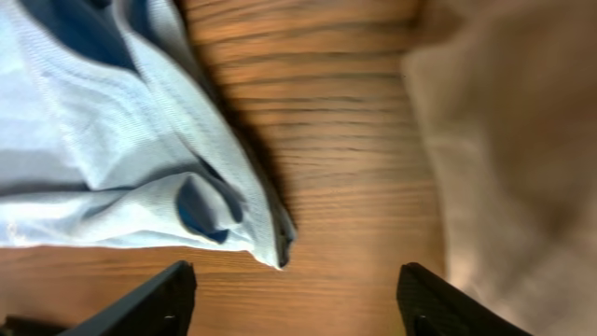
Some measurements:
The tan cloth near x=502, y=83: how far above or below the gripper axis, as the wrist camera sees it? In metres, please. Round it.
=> 0.06 meters up relative to the gripper axis.
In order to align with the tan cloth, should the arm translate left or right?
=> Right, I think.
